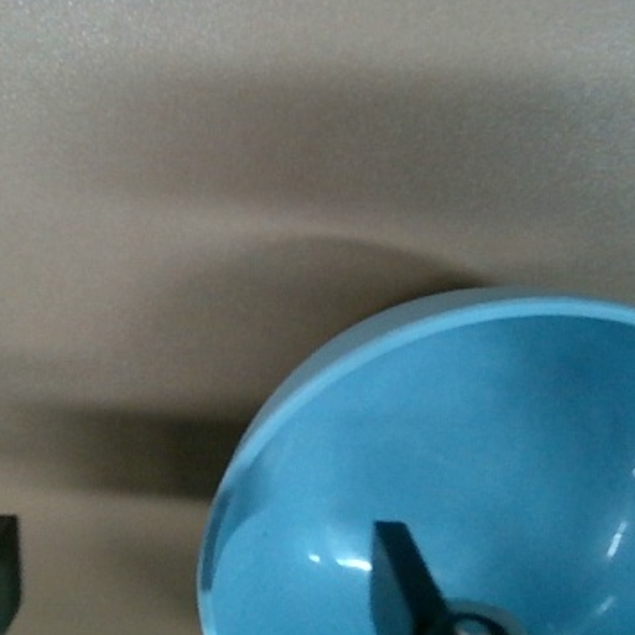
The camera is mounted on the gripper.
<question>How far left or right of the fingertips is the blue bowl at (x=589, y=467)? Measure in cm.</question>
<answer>right: 10.5 centimetres</answer>
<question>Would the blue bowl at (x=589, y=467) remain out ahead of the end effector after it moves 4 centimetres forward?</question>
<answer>no</answer>
